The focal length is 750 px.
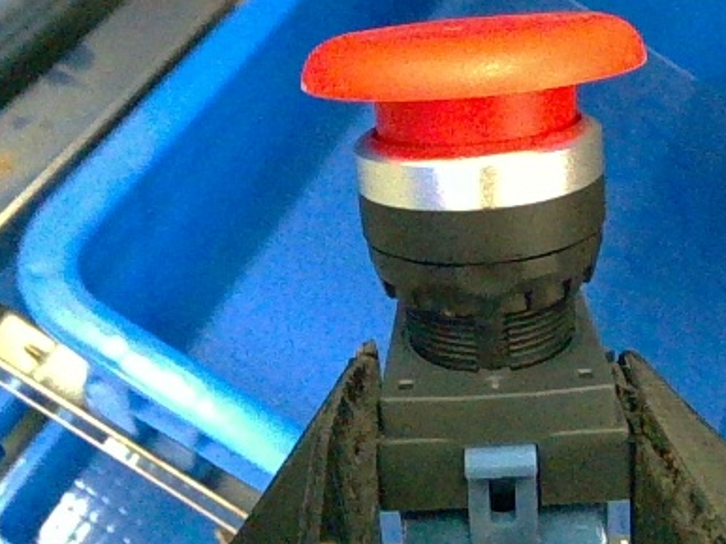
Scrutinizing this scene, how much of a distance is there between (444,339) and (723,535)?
0.036 m

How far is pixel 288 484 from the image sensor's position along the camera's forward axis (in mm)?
77

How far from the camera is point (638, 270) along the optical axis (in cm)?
46.6

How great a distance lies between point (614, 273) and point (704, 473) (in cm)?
40.4

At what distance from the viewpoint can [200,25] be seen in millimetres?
417

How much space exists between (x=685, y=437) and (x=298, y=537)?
4.1cm

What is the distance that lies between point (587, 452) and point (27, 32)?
41.5 centimetres

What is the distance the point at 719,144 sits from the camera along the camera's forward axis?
1.742 feet

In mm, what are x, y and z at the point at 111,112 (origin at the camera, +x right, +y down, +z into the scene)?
(-123, -79, 375)

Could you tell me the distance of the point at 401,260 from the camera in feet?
0.290

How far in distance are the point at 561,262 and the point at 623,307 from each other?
392mm

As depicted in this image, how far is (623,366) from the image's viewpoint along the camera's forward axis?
0.305 feet

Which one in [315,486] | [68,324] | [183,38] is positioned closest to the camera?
[315,486]

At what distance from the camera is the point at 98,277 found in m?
0.241

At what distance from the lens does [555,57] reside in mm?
76

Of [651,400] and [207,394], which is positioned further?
[207,394]

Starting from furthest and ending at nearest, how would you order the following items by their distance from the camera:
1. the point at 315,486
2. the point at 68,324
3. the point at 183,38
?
the point at 183,38
the point at 68,324
the point at 315,486

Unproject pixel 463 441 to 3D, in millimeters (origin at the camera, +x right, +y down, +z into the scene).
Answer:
(12, 19, 86)

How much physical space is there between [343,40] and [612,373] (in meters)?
0.052

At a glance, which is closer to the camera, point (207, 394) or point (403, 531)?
point (403, 531)

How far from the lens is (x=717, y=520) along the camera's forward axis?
6.8 cm

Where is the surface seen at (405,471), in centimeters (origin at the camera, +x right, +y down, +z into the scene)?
(0.5, 2.3, 8.8)

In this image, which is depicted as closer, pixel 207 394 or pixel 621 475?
pixel 621 475
